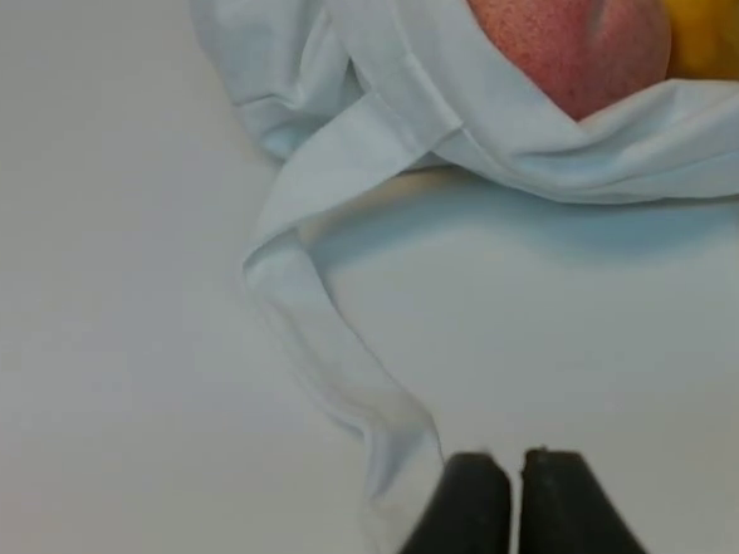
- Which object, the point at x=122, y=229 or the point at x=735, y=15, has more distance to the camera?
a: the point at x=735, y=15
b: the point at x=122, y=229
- b
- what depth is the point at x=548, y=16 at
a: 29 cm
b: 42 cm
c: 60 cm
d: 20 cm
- a
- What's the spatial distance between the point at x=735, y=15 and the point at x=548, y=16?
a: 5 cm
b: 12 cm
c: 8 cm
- a
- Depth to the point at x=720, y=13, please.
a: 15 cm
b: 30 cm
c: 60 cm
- b
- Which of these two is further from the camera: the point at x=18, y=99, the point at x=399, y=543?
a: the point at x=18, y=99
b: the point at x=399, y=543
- a
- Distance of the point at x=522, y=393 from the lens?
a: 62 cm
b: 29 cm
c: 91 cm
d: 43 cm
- b
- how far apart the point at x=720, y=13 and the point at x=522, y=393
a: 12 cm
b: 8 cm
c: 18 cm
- a
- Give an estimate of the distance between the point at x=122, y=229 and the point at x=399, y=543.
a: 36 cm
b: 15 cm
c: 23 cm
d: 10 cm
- b
